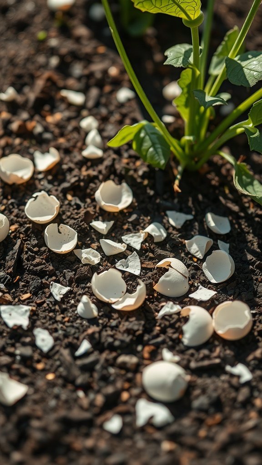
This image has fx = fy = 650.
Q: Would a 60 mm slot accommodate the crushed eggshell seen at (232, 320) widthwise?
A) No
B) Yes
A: B
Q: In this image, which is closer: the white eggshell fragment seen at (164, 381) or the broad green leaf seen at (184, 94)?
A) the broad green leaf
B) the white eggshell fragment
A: B
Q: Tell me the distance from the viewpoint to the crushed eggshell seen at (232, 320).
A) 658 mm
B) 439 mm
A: A
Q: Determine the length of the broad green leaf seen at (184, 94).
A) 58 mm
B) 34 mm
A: A
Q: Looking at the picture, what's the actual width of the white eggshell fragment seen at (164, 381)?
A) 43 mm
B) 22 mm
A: A
